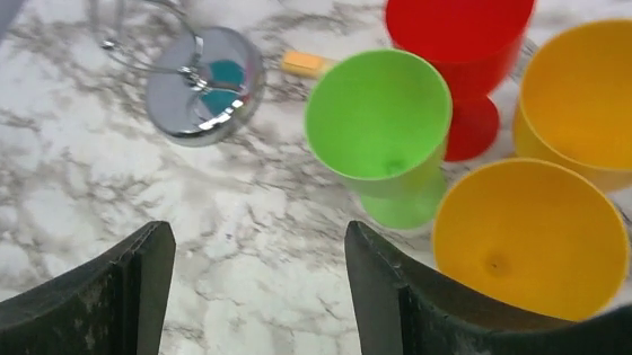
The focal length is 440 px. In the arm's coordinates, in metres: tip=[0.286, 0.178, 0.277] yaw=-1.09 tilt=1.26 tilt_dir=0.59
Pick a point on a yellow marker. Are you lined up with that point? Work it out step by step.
Yellow marker: pixel (297, 63)
Where the gripper would land if lowered vertically: (371, 302)
Error right in the image ≈ -0.052 m
Error up in the image ≈ 0.242 m
Image right, in the arm's axes = (cos(yaw), sin(yaw)) = (cos(-1.09), sin(-1.09)) = (0.462, -0.887)
Image up, in the arm's axes = (-sin(yaw), cos(yaw)) = (0.887, 0.462)
Move = error right × image right + error up × image up = -0.052 × (0.462, -0.887) + 0.242 × (0.887, 0.462) = (0.191, 0.158) m
Goal = tip + move = (0.286, 0.178) + (0.191, 0.158) = (0.477, 0.336) m
Distance to move = √(0.191² + 0.158²) = 0.248 m
Lined up (within 0.02 m)? 0.248 ≥ 0.02, so no
